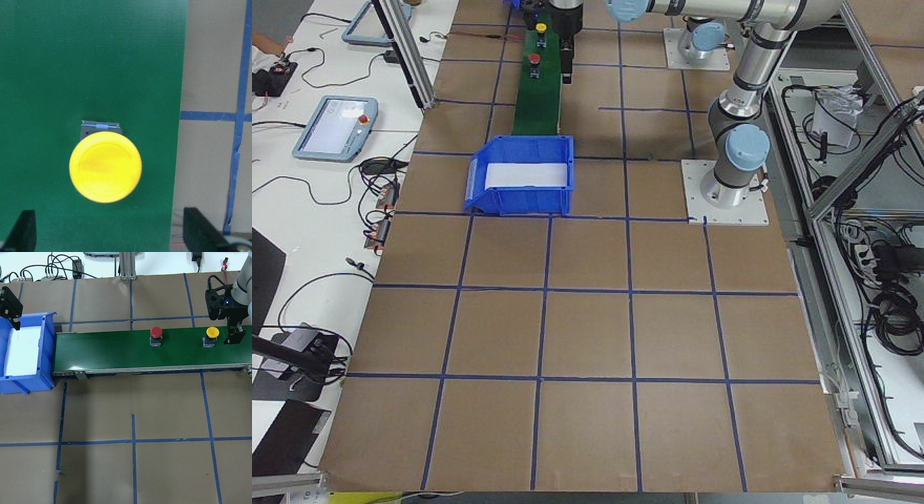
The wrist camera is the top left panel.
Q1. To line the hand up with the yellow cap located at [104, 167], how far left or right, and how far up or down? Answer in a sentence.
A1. The alignment correction needed for the yellow cap located at [104, 167] in the gripper's frame is 0.2 cm to the left and 3.2 cm up.

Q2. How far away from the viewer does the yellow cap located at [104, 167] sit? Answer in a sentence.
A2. The yellow cap located at [104, 167] sits 15.3 cm from the camera.

